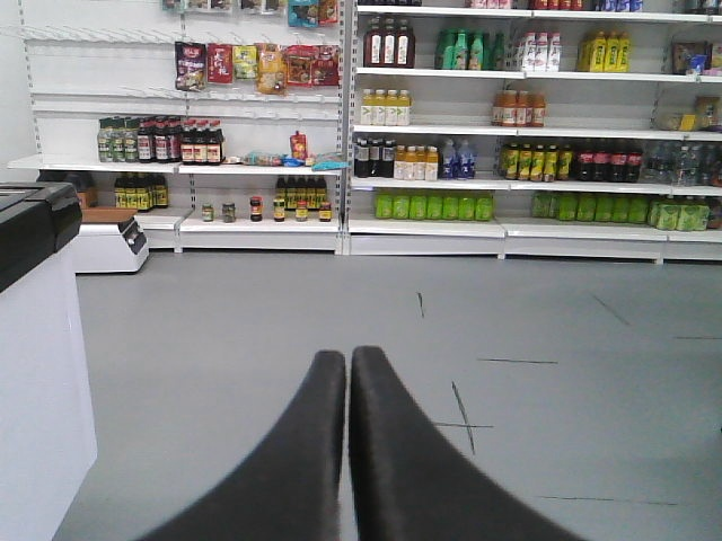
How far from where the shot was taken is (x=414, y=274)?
2852 millimetres

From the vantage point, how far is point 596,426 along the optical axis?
5.512ft

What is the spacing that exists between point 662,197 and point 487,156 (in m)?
1.008

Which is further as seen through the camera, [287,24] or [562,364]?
[287,24]

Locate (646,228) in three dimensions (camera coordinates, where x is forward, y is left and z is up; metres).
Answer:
(3.248, -1.719, 0.104)

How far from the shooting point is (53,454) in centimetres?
83.0

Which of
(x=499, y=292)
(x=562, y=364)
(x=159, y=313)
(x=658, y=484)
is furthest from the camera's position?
(x=499, y=292)

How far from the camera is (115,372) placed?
6.158 feet

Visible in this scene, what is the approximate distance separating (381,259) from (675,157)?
1.741 m

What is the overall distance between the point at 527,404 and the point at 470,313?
0.669 metres

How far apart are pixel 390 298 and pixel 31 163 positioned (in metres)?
2.172

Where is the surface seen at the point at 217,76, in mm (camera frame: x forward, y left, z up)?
(3153, 737, 958)

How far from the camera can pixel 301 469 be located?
0.275ft

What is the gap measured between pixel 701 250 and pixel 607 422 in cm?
194.0

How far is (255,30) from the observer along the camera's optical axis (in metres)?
3.133

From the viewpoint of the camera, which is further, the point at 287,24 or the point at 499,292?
the point at 287,24

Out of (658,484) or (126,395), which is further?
(126,395)

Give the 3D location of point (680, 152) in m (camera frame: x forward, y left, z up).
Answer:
(3.105, -1.827, 0.516)

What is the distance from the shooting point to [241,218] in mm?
3257

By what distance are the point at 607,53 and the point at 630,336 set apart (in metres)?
1.547

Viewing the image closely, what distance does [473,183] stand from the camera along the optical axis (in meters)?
3.088

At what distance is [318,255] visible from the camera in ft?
10.179

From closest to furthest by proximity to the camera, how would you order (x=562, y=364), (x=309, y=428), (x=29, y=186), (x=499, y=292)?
1. (x=309, y=428)
2. (x=29, y=186)
3. (x=562, y=364)
4. (x=499, y=292)
